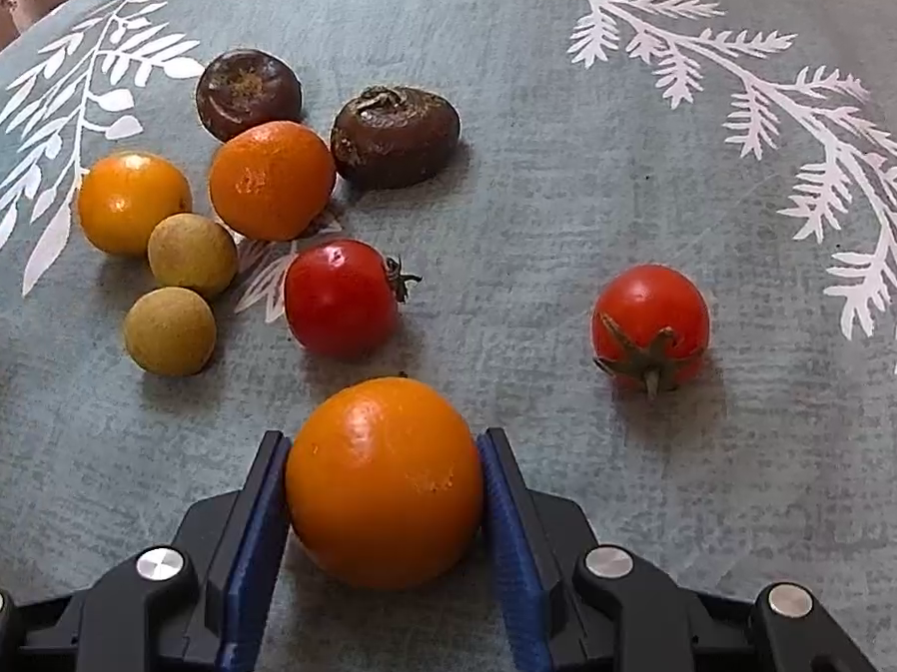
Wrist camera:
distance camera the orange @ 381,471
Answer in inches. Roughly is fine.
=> The range from the camera to the orange @ 381,471 is 4 inches.
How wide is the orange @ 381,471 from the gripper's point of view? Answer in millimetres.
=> The breadth of the orange @ 381,471 is about 35 millimetres.
